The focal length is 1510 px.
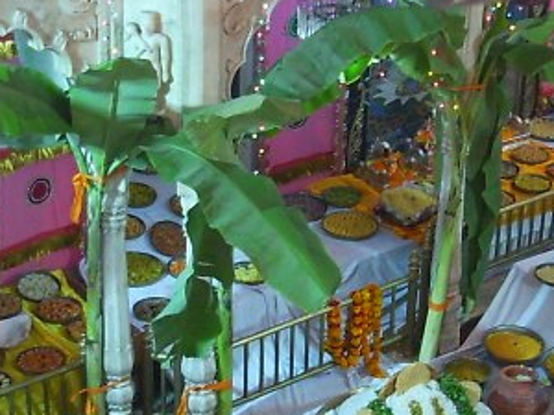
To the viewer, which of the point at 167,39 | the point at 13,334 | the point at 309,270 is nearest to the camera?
the point at 309,270

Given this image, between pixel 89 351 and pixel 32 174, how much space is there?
2.03 m

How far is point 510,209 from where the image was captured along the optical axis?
939 centimetres

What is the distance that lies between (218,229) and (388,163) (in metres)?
4.14

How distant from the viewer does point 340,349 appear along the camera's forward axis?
854 cm

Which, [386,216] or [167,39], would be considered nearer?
[167,39]

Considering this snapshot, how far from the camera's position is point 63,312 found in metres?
9.21

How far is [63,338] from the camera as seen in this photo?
9057 millimetres

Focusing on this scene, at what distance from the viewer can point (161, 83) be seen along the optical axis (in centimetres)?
741

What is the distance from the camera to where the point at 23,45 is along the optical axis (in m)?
8.62

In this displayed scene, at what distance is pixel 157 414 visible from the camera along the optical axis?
26.8 ft

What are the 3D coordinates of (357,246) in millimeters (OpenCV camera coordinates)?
(504, 243, 9448)

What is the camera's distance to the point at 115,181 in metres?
7.21

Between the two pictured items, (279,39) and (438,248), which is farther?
(279,39)

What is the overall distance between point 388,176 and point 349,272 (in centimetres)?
125

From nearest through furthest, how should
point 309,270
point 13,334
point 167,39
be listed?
point 309,270 < point 167,39 < point 13,334

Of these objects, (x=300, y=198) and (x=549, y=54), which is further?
(x=300, y=198)

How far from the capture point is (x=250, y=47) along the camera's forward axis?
972 cm

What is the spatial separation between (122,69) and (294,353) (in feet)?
8.47

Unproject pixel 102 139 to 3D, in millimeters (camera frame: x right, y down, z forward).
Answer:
(-784, -308, 6843)

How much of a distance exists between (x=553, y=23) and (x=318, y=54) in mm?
1599

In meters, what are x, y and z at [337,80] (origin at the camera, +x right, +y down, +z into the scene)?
(0.28, -0.59, 6.94)

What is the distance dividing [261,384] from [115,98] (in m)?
2.24
